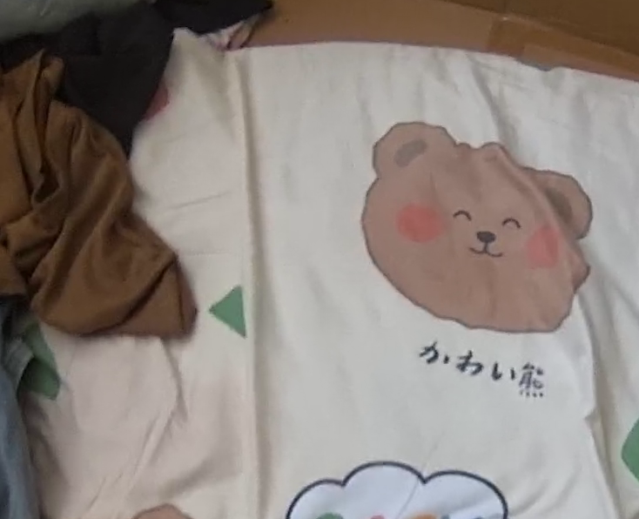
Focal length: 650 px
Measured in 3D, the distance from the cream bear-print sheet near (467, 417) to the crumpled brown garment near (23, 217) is 41.8cm.
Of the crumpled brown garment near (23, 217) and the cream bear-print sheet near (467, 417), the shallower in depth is the cream bear-print sheet.
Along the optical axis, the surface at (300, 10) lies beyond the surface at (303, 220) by 17.1cm.
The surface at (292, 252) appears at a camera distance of 54.1cm.
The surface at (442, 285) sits 50.6cm from the camera.
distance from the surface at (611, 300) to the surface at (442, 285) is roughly 13.4cm
